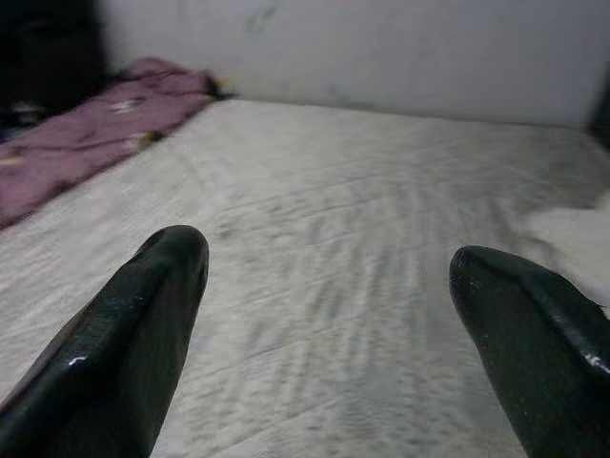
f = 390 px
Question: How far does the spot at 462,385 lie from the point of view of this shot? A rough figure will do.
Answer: Approximately 49cm

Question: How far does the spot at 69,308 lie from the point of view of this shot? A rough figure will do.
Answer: Approximately 60cm

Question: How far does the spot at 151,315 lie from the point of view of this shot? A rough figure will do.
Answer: Approximately 7cm

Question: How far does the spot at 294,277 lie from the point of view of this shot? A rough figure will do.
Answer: Approximately 66cm

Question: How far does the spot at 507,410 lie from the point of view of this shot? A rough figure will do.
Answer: Approximately 8cm

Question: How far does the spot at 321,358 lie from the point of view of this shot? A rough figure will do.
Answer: Approximately 52cm

